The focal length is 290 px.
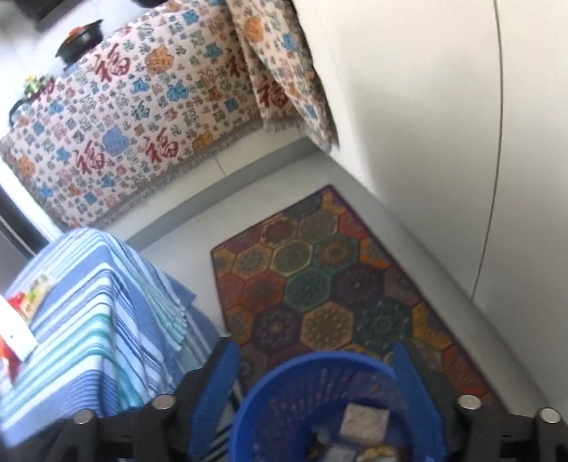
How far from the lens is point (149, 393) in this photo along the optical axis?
0.912 feet

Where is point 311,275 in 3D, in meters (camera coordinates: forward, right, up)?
(0.739, 0.070, -0.112)

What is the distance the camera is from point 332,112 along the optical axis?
0.683 m

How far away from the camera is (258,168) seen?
43.48 inches

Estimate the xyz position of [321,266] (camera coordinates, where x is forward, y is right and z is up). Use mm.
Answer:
(747, 96, -91)

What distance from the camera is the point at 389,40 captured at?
12.53 inches

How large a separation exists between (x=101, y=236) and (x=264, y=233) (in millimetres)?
583

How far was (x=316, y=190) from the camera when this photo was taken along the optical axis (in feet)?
3.209

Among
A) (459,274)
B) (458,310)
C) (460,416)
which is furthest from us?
(458,310)

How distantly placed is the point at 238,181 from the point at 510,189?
970 mm

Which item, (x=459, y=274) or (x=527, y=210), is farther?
(x=459, y=274)

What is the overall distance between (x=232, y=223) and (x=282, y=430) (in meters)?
0.739

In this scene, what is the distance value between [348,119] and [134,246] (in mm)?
955

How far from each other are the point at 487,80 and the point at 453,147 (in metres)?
0.122

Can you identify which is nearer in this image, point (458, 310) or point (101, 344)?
point (101, 344)

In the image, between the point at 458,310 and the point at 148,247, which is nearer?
the point at 458,310

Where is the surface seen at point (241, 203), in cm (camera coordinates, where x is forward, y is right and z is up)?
(108.4, -15.6, 10.1)

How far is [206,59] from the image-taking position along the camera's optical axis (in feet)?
2.569

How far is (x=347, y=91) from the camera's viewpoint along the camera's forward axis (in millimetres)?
536

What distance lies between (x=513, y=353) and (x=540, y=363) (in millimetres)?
77

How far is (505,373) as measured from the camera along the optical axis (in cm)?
39.2

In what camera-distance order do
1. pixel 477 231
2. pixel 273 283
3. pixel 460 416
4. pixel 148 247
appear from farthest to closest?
1. pixel 148 247
2. pixel 273 283
3. pixel 477 231
4. pixel 460 416

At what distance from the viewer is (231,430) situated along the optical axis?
300mm
